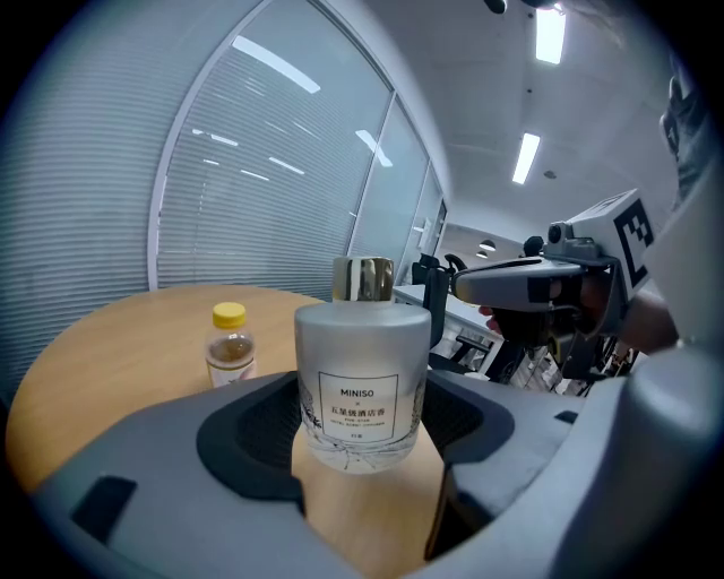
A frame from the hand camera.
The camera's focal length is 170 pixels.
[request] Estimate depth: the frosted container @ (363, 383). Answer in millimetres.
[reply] I'd estimate 56 mm.
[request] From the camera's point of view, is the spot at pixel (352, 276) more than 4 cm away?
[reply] Yes.
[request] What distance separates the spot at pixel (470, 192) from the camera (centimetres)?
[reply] 312.7 cm.
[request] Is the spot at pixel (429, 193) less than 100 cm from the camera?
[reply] No.
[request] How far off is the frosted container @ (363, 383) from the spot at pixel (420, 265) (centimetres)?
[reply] About 239.1 cm, straight-line.
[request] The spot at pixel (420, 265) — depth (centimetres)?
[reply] The spot at pixel (420, 265) sits about 227.9 cm away.
